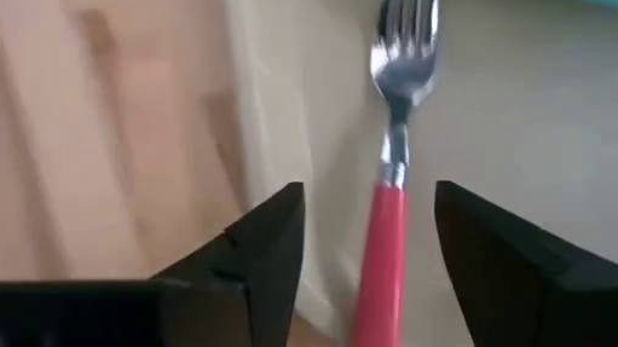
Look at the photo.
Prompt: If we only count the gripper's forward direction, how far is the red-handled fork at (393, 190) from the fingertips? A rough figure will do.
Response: 4 cm

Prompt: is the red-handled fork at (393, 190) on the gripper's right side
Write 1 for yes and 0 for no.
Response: 1

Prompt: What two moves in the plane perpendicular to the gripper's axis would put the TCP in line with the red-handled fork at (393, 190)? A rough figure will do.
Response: right 1 cm; down 2 cm

